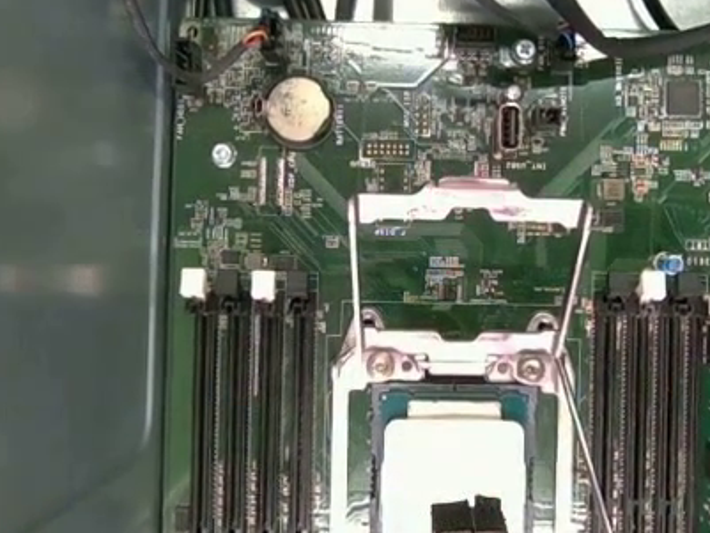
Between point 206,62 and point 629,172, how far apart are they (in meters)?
0.14

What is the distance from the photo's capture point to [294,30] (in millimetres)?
225

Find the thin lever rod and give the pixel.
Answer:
(586,450)

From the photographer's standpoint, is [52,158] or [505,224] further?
[505,224]

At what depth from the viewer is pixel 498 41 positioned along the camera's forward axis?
0.718ft

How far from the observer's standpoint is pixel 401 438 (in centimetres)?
21.4

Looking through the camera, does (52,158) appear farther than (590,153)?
No

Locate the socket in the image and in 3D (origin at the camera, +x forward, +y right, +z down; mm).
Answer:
[365,415], at (222, 4, 46)

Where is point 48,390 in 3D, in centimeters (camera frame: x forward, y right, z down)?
(16.3, -6.7, 2.7)

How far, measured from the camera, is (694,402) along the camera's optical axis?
0.21 m

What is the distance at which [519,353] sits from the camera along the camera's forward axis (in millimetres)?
214

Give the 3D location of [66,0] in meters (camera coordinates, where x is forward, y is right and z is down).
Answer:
(0.164, -0.065, -0.060)

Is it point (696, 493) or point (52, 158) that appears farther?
point (696, 493)

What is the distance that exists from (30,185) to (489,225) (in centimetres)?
12.9

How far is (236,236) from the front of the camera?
22.6 centimetres

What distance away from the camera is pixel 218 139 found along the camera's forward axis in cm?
22.7

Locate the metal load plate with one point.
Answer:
[468,206]

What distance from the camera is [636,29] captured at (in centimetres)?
22.5

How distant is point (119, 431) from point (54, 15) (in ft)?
0.36

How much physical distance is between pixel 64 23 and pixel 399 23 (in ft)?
0.33

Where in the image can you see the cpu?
[448, 480]

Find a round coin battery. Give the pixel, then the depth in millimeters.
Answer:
(294, 112), 218 millimeters
